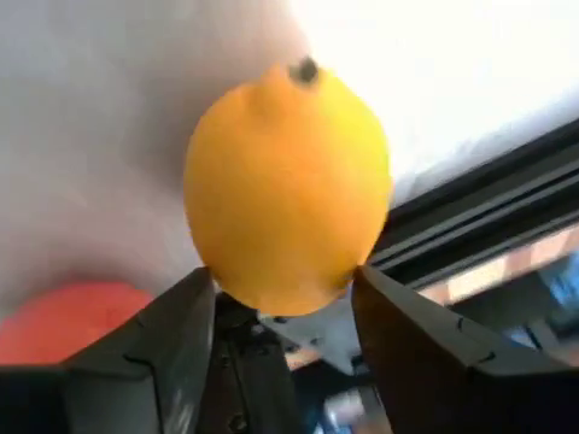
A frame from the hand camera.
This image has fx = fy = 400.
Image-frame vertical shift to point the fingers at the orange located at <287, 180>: Up.
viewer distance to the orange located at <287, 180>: 3.5 inches.
